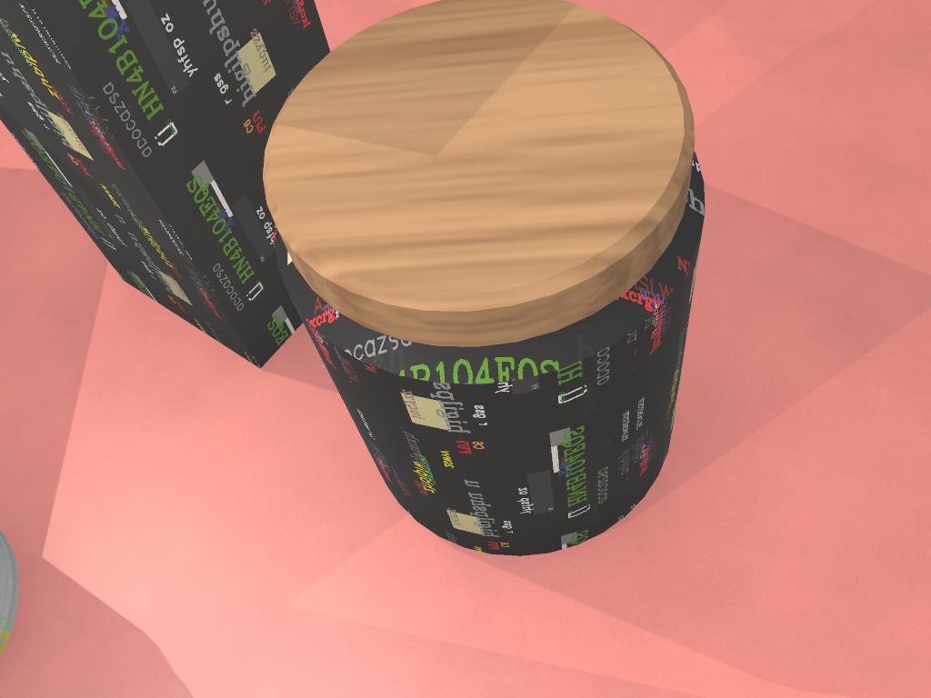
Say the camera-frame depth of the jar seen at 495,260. 14.8 cm.
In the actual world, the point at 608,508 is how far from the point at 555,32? 11.7 cm.
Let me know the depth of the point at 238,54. 21.9 cm.
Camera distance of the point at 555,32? 17.6 cm.
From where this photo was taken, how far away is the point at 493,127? 16.4 cm.
